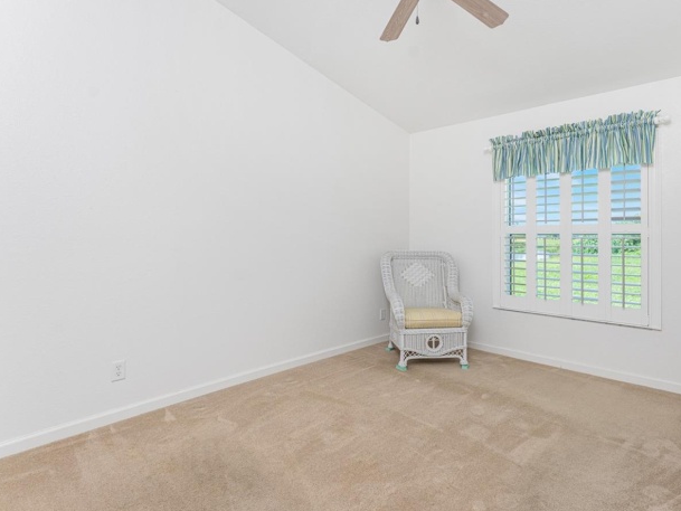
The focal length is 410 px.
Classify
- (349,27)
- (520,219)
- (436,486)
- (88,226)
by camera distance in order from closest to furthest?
(436,486) < (88,226) < (349,27) < (520,219)

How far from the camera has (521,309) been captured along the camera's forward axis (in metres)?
3.65

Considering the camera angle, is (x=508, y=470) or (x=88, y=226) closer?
(x=508, y=470)

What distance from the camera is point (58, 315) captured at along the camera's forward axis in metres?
2.47

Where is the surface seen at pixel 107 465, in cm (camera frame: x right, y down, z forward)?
(-112, 103, 218)

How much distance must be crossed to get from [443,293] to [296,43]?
104 inches

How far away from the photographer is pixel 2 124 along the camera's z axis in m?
2.27

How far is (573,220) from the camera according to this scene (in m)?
3.28

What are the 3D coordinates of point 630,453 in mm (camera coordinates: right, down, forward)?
(1522, 1036, 2004)

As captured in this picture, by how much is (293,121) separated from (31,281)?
84.4 inches

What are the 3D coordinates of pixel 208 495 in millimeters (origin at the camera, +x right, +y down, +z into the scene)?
(-559, 1044, 1891)

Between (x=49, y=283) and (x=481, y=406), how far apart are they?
268cm

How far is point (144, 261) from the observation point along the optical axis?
278cm

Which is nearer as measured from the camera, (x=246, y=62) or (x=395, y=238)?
(x=246, y=62)

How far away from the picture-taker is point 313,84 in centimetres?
368

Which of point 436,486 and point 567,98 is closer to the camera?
point 436,486

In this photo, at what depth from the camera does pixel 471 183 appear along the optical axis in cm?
402

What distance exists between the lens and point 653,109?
2.81 metres

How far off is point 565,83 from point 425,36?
1223 mm

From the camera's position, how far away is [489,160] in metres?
3.86

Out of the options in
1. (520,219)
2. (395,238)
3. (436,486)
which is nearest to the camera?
(436,486)

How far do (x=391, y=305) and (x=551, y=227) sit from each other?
62.5 inches

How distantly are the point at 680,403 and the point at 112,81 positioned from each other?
425cm
